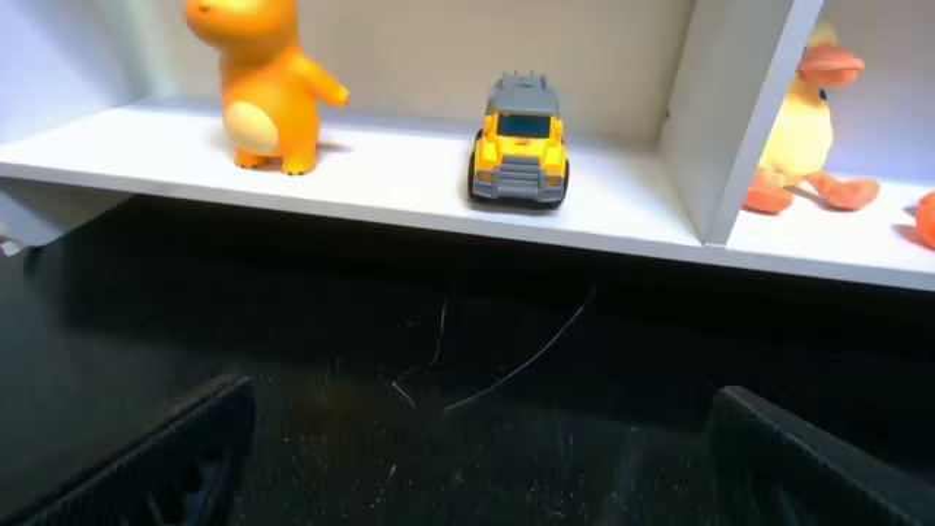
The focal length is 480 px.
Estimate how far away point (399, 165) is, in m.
0.369
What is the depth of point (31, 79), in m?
0.392
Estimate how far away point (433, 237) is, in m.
0.453
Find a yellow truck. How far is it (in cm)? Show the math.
Position in the image: (519, 139)
Endpoints: (478, 133), (564, 143)
Size in the image = sqrt((564 - 478)^2 + (143 - 133)^2) = 87 px
Real size: about 5.4 cm
Distance from the camera = focal length * real size / size in the image = 480 * 5.4 / 87 = 29.8 cm
